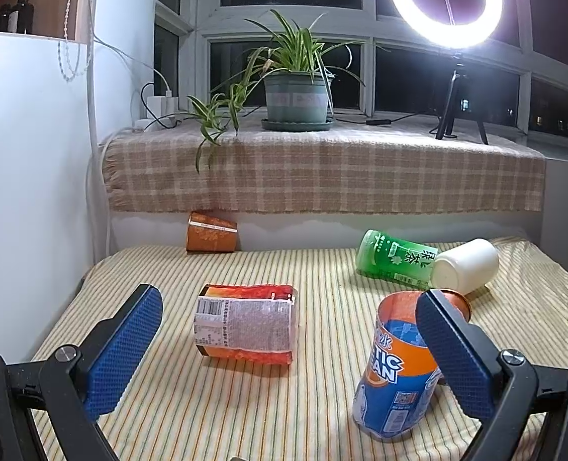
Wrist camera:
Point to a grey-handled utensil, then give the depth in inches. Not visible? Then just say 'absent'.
absent
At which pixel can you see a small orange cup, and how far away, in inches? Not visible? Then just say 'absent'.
(211, 232), 20 in
